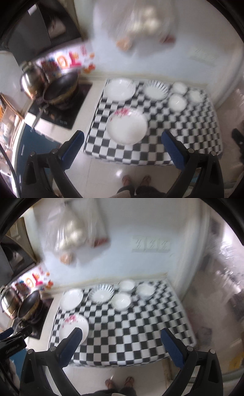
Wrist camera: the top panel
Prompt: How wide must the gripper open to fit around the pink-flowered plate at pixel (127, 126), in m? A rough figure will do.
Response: Best guess: 0.21 meters.

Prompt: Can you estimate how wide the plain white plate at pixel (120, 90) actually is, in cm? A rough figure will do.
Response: About 20 centimeters.

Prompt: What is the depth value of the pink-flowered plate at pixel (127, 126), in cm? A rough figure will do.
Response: 48 centimeters or so.

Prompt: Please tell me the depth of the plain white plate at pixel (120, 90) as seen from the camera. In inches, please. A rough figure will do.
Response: Somewhere near 25 inches.

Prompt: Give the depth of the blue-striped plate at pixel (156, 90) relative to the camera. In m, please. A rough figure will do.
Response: Estimated at 0.62 meters.

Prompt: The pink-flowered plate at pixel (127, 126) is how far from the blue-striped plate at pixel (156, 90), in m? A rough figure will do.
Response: Approximately 0.33 meters.

